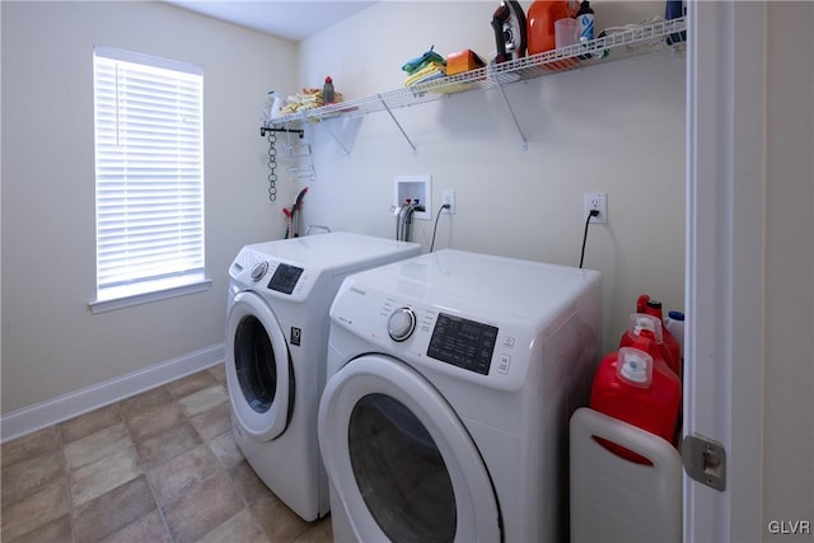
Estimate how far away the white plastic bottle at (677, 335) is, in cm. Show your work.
Edges: (681, 311), (681, 356)
True size ≈ 14.1 cm
Size in pixels = 356 − 311 = 45 px
Focal length ≈ 370 px
Depth = focal length × true size ÷ size in pixels = 370 × 14.1 ÷ 45 = 115.9 cm
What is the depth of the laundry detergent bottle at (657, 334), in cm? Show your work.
Edges: (620, 340), (680, 370)
True size ≈ 19.2 cm
Size in pixels = √((680 − 620)² + (370 − 340)²) = 67 px
Depth = focal length × true size ÷ size in pixels = 370 × 19.2 ÷ 67 = 106.0 cm
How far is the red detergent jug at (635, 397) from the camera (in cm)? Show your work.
Edges: (644, 329), (644, 465)
True size ≈ 32.1 cm
Size in pixels = 465 − 329 = 136 px
Depth = focal length × true size ÷ size in pixels = 370 × 32.1 ÷ 136 = 87.3 cm
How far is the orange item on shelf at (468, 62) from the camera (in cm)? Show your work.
Edges: (445, 73), (485, 62)
True size ≈ 16.7 cm
Size in pixels = √((485 − 445)² + (73 − 62)²) = 41 px
Depth = focal length × true size ÷ size in pixels = 370 × 16.7 ÷ 41 = 150.7 cm
